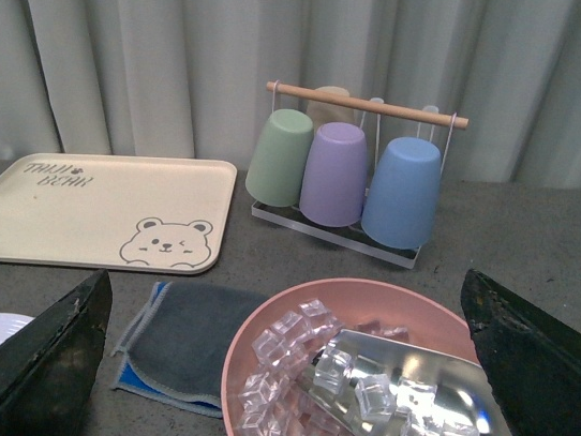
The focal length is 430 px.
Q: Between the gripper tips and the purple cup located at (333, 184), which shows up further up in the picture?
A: The purple cup located at (333, 184)
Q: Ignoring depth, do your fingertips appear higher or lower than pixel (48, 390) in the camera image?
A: Higher
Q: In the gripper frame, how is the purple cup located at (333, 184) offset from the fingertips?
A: Right: 3.7 inches, then down: 6.7 inches, then forward: 13.3 inches
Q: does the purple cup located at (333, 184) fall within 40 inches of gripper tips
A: Yes
